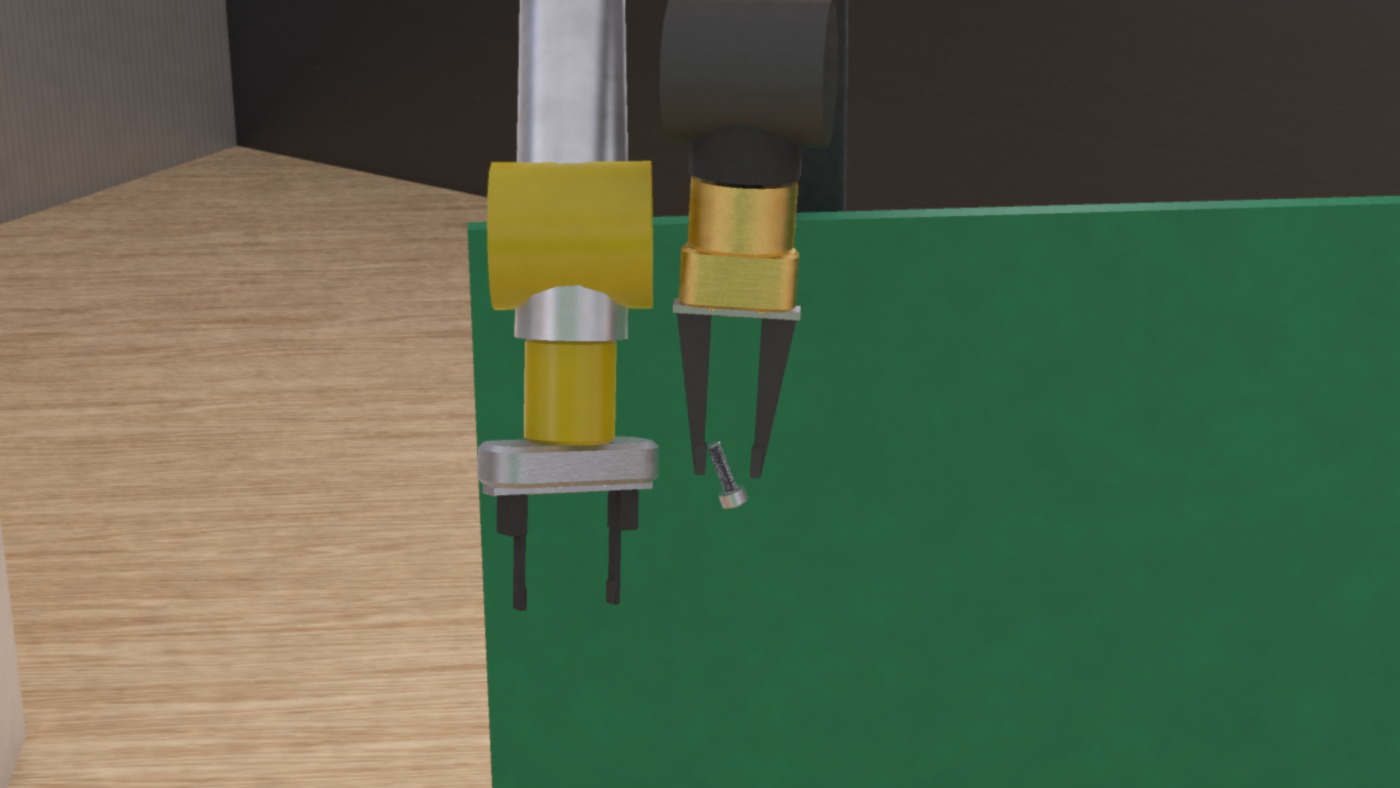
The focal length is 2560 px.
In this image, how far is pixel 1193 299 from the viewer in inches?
81.10

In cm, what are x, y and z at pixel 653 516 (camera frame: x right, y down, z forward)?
(-3.8, 10.0, 209.8)

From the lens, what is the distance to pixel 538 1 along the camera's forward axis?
185.5 centimetres

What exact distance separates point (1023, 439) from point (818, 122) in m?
0.522

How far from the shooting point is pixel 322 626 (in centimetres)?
429.4

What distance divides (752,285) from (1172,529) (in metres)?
0.583

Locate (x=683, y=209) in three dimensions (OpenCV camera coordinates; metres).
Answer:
(-0.040, -0.447, 6.193)

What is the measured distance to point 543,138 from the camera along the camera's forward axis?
5.797 feet

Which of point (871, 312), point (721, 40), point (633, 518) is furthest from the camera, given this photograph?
point (871, 312)

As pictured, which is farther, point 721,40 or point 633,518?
point 633,518

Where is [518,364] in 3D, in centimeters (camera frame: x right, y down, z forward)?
(-14.5, -2.4, 204.1)

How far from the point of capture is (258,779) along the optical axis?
3.825 m

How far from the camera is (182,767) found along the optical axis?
3860mm

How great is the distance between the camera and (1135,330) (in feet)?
6.780

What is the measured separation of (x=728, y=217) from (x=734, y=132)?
0.057m

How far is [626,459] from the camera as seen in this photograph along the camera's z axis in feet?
5.770

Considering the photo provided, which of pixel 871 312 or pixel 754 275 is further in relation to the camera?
pixel 871 312

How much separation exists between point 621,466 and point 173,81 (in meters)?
5.252

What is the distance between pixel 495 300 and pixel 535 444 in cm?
10.2

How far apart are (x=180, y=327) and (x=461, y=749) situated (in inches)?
80.51

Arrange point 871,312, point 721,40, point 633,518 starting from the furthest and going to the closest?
point 871,312
point 633,518
point 721,40

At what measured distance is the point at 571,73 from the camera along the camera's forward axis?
1.799 meters
